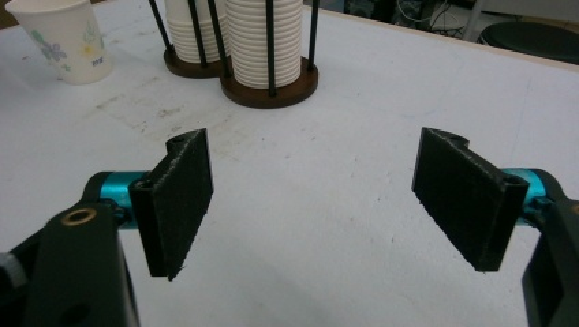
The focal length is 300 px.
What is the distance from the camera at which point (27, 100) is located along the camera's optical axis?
314mm

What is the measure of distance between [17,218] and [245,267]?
6.57 inches

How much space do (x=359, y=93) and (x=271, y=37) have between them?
4.52 inches

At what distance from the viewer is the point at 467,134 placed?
0.26 meters

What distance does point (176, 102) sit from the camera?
306 mm

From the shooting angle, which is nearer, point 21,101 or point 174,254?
point 174,254

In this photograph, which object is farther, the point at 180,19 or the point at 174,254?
the point at 180,19

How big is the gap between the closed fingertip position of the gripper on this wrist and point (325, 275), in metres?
0.09

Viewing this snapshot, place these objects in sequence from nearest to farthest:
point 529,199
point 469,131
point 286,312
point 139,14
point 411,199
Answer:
point 529,199 → point 286,312 → point 411,199 → point 469,131 → point 139,14

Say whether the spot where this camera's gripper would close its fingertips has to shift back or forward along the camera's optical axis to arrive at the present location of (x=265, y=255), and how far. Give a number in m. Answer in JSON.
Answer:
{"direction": "forward", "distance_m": 0.071}

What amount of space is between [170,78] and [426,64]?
1.004 feet

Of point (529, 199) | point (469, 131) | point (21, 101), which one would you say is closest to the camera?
point (529, 199)

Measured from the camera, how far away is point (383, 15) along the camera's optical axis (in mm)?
1665

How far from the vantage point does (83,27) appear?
30.1cm

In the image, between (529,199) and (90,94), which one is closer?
(529,199)

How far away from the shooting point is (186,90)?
323 millimetres

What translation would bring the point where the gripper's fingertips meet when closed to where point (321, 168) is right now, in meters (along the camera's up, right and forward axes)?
(0.002, 0.017, 0.124)

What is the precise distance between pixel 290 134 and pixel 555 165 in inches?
8.47

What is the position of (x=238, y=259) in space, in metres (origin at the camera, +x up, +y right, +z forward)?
(-0.059, -0.031, 0.182)

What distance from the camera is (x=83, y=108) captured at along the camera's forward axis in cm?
30.2

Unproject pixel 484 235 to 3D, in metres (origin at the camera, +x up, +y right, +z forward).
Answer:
(-0.019, 0.051, 0.077)

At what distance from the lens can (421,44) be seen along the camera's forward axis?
40.0 cm

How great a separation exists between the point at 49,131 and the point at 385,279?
31.3 cm

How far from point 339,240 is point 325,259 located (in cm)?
1.6

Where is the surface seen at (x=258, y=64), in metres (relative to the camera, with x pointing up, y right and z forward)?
(0.093, -0.028, 0.279)

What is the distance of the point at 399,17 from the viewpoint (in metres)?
1.68

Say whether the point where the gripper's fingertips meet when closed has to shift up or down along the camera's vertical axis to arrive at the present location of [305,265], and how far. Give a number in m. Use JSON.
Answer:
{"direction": "down", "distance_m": 0.055}
